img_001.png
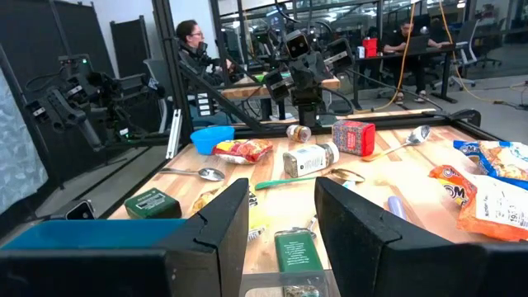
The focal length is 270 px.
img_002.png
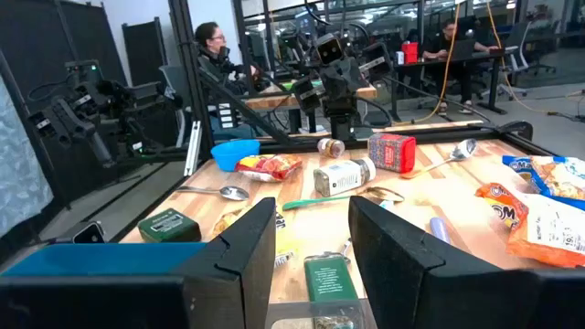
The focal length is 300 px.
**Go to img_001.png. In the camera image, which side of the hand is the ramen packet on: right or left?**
right

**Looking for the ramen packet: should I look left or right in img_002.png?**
right

